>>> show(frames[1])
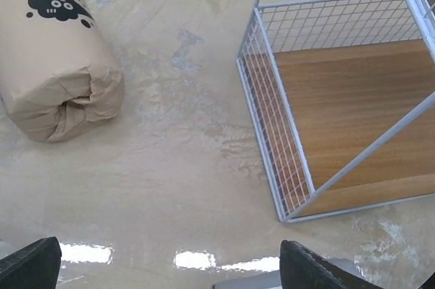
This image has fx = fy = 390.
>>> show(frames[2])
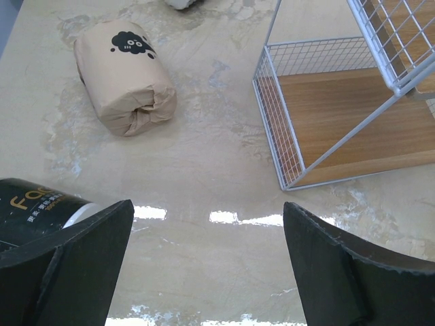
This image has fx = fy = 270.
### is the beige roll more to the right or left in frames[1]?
Left.

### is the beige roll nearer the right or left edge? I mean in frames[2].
Left.

